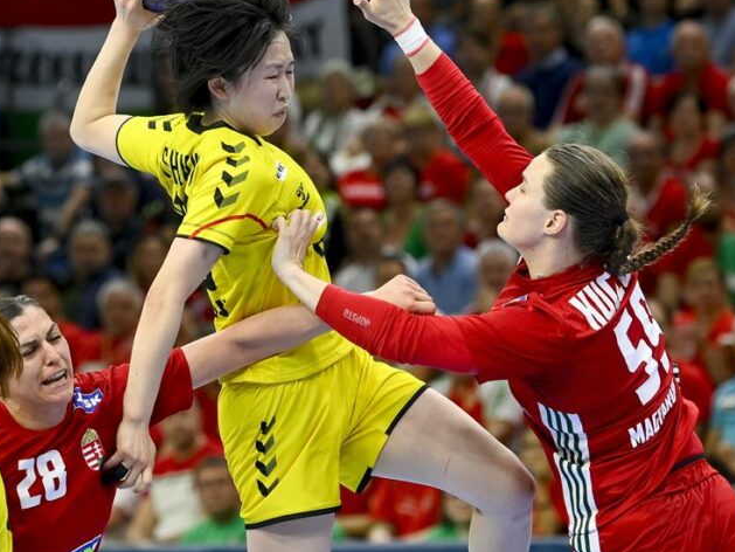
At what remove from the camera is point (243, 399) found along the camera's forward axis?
894 cm

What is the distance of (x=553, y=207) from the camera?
26.6ft

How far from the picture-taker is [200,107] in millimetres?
8885

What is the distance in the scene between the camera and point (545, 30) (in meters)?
21.5

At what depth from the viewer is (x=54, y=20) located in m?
23.9

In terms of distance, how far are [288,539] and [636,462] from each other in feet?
3.40

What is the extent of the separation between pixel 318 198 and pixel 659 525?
146 cm

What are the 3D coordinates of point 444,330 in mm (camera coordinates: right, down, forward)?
(175, 123, 7852)

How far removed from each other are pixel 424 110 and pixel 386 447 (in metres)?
12.1

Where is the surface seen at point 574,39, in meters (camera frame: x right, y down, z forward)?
(1.32, -1.51, 22.06)

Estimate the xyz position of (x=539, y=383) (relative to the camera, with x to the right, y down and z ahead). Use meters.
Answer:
(0.40, 0.25, 8.11)

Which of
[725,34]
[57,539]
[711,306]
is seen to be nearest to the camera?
[57,539]

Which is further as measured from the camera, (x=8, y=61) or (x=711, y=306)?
(x=8, y=61)

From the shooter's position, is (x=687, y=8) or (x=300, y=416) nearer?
(x=300, y=416)

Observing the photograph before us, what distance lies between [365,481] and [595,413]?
1.12 m

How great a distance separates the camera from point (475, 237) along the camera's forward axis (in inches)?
763

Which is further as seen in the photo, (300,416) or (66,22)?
(66,22)

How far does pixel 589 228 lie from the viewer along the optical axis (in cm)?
815

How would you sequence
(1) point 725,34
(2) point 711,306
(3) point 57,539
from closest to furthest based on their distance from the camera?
(3) point 57,539 → (2) point 711,306 → (1) point 725,34

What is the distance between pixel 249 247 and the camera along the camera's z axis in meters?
8.66

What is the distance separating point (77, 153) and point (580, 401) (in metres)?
14.6

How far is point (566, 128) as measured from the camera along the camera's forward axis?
67.2 feet

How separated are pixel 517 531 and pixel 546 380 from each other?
3.72ft
